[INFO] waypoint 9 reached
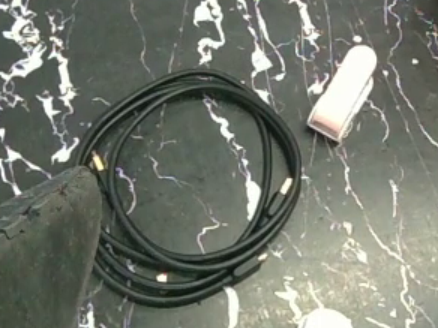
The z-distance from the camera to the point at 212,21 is 50.9 cm.
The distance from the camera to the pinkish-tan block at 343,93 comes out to 44.4 cm.
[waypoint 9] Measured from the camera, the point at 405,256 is 44.2 cm away.
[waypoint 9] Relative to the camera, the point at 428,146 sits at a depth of 46.9 cm.
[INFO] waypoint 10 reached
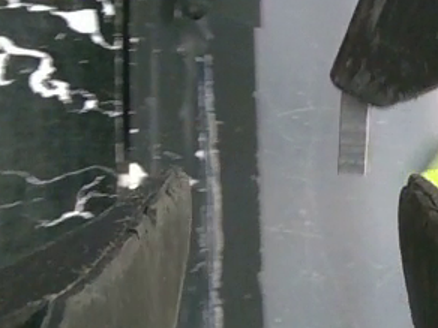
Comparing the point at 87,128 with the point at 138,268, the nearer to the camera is the point at 138,268.
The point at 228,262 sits 44.5 cm from the camera.
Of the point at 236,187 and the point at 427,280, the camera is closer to the point at 427,280.
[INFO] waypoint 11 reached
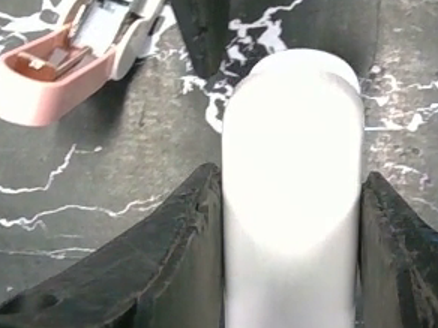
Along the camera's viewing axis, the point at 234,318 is 13.9 cm out.
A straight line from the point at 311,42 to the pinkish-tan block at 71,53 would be 9.7 cm long.
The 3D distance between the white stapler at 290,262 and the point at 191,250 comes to 3.6 cm.
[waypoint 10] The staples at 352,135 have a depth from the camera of 12.8 cm.
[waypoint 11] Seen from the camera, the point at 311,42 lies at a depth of 27.2 cm.
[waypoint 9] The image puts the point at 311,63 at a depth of 49.6 cm.
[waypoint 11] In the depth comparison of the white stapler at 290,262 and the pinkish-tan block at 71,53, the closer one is the white stapler.
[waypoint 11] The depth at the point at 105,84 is 27.2 cm.
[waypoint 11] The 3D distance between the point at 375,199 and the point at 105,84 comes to 17.5 cm.
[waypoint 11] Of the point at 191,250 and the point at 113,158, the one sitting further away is the point at 113,158.
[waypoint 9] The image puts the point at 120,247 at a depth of 43.4 cm.
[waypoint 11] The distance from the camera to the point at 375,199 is 11.9 cm.
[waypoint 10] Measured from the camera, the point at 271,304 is 48.1 cm away.
